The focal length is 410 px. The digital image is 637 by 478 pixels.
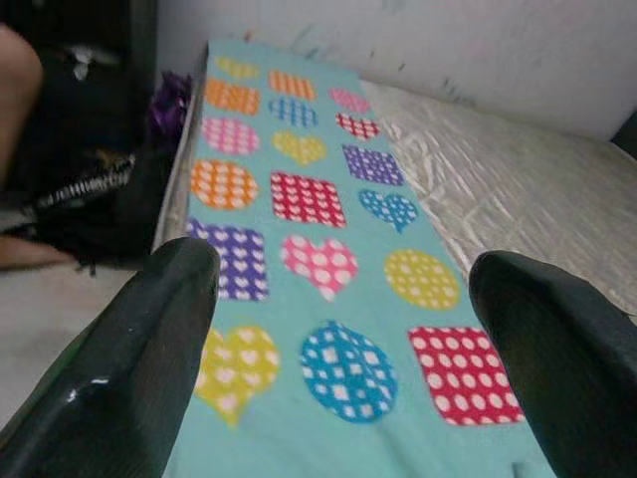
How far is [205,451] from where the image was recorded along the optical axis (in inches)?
15.15

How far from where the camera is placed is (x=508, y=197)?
1012mm

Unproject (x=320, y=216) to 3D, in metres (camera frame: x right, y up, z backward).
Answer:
(0.000, 0.037, -0.723)

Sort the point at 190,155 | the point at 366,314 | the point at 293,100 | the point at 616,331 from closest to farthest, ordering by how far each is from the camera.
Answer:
the point at 616,331
the point at 366,314
the point at 190,155
the point at 293,100

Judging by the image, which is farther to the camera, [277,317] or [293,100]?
[293,100]

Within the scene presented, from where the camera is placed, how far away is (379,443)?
0.44m

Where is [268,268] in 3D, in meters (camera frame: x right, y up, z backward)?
(-0.077, -0.045, -0.593)

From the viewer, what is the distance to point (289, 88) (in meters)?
1.08

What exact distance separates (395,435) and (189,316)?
1.456 ft

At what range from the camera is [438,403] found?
0.50 meters

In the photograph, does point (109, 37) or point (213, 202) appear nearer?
point (213, 202)

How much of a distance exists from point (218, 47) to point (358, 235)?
74.8 centimetres

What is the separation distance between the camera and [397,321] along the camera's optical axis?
1.941ft

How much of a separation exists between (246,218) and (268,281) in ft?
0.44

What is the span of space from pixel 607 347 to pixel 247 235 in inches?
23.24

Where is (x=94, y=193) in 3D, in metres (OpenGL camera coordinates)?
(-0.503, 0.097, -0.892)

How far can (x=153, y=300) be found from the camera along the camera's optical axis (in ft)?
0.23

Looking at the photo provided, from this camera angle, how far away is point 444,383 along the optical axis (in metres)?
0.53

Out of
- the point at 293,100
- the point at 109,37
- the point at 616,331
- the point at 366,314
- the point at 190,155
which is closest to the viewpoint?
the point at 616,331

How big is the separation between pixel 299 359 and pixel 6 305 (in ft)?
2.38

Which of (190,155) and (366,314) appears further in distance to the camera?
(190,155)

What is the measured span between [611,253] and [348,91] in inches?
32.00

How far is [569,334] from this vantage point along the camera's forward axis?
0.218ft
